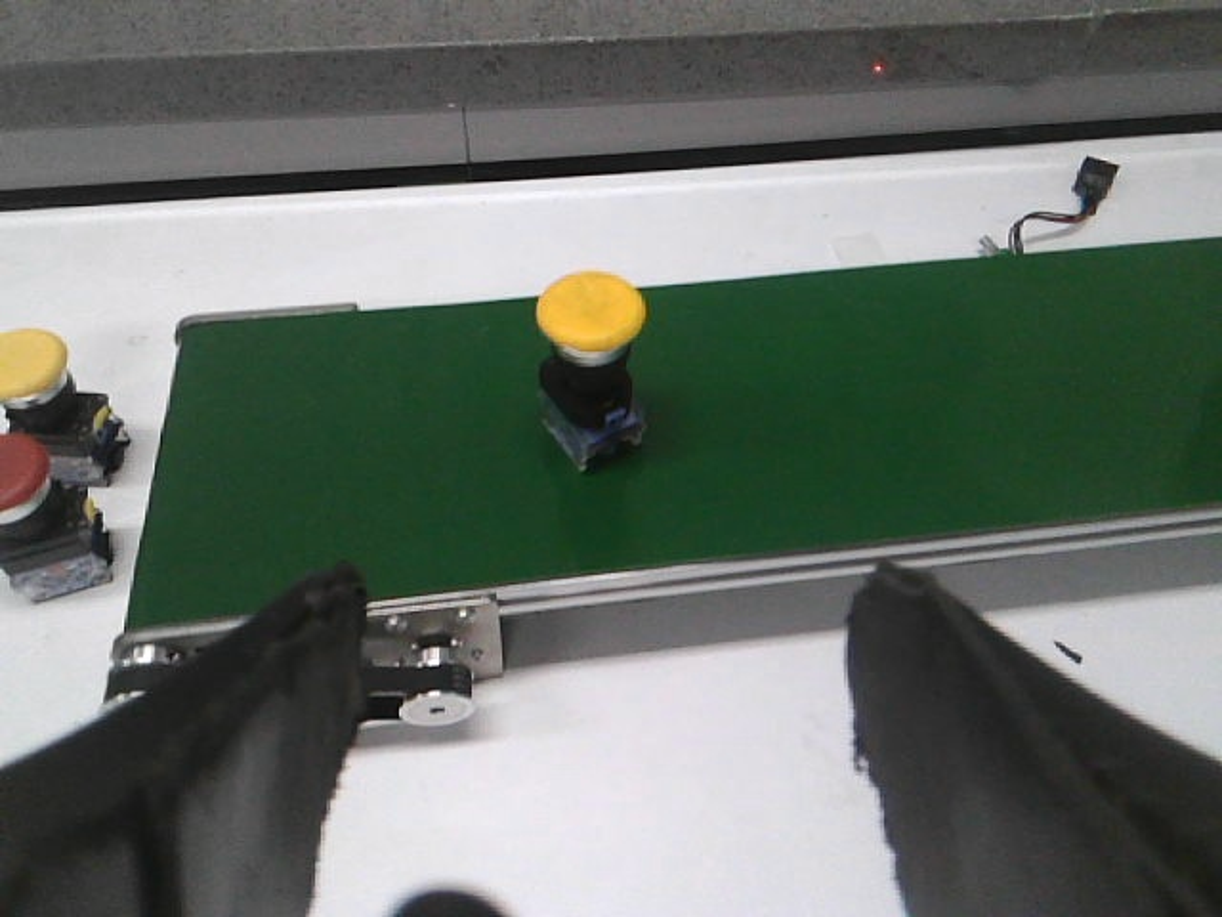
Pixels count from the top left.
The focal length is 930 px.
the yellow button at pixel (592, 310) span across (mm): 37
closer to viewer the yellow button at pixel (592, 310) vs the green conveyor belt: yellow button
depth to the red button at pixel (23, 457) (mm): 365
